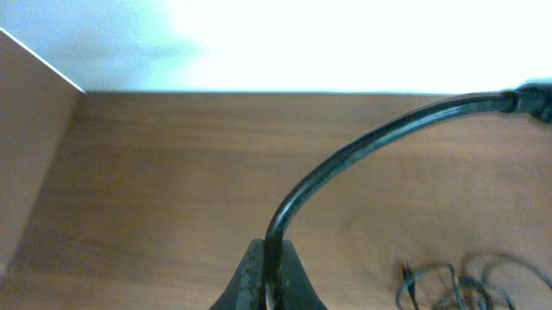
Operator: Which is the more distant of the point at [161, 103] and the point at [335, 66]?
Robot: The point at [161, 103].
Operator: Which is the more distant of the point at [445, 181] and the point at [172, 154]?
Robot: The point at [172, 154].
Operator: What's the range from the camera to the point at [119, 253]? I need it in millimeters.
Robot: 546 mm.
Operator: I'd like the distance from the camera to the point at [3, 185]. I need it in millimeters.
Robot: 554 mm.
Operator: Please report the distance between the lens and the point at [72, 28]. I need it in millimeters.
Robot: 528 mm.
